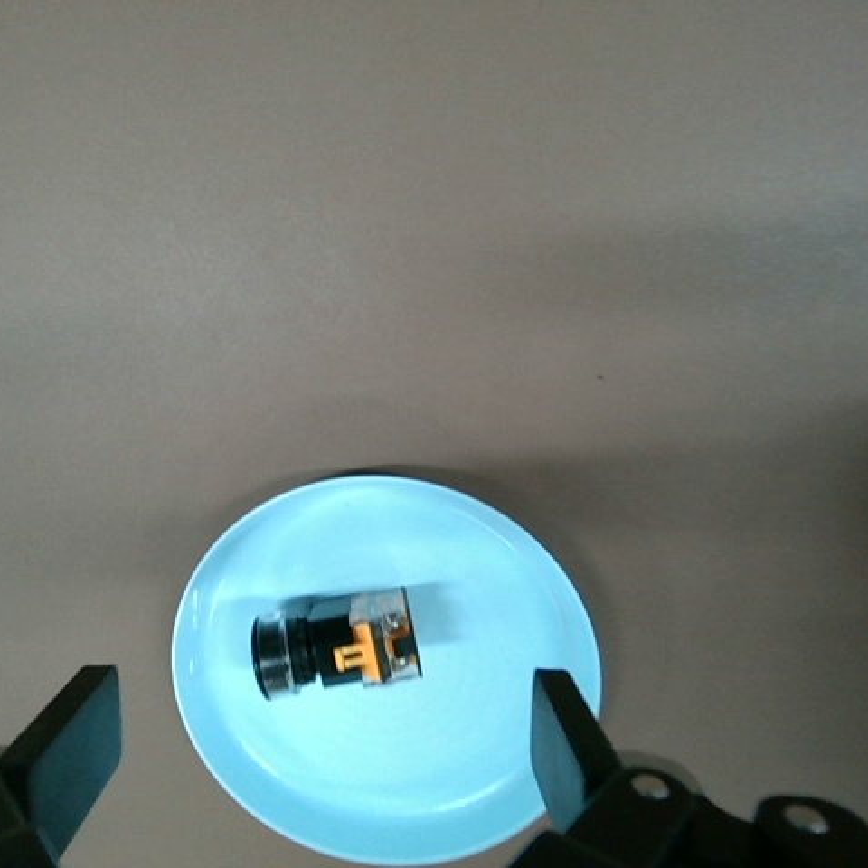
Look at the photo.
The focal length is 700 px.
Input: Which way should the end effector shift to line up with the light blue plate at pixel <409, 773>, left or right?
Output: right
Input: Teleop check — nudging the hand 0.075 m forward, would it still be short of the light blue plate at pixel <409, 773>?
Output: yes
